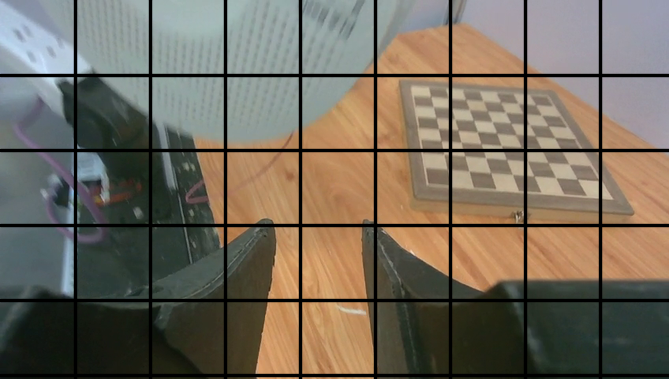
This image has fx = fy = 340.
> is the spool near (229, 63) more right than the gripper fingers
no
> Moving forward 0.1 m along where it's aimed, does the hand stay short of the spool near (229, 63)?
no
